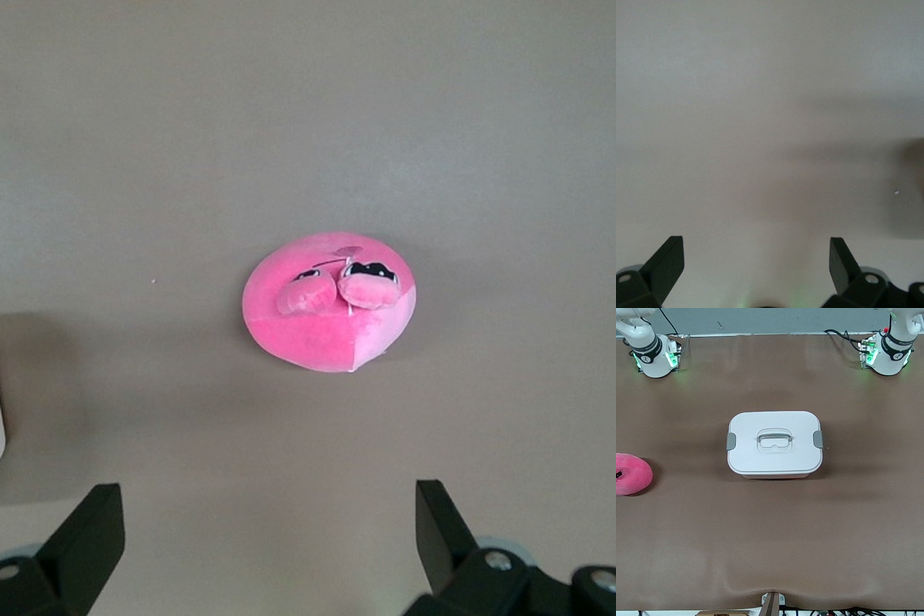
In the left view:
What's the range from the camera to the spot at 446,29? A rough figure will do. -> 58 centimetres.
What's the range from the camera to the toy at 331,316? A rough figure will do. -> 47 centimetres.
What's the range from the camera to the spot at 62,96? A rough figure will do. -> 59 centimetres.
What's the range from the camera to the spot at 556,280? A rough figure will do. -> 62 centimetres.
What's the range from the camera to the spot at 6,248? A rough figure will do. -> 62 centimetres.
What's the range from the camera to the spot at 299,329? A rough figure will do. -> 49 centimetres.
